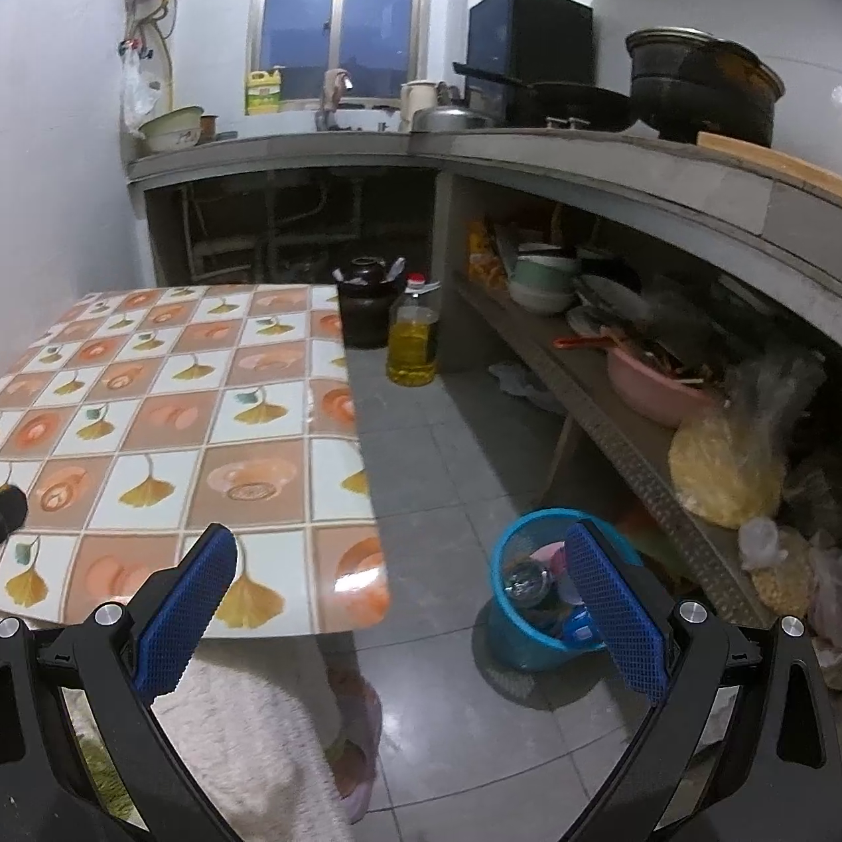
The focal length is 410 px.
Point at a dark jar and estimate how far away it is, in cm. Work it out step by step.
Pixel: (365, 305)
Edge pixels: (367, 348), (369, 257)
Apparent size = √((369 − 367)² + (348 − 257)²) = 91 px
Actual size ≈ 33.0 cm
Depth = focal length × actual size ÷ apparent size = 410 × 33.0 ÷ 91 = 148.7 cm
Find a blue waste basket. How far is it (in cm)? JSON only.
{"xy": [525, 637], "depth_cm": 48.2}
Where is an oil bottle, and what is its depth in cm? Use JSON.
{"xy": [413, 338], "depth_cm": 124.0}
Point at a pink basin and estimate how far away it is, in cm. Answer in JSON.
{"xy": [651, 391], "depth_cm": 54.3}
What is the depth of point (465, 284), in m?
1.098
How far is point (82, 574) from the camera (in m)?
0.213
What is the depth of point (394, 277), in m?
1.392
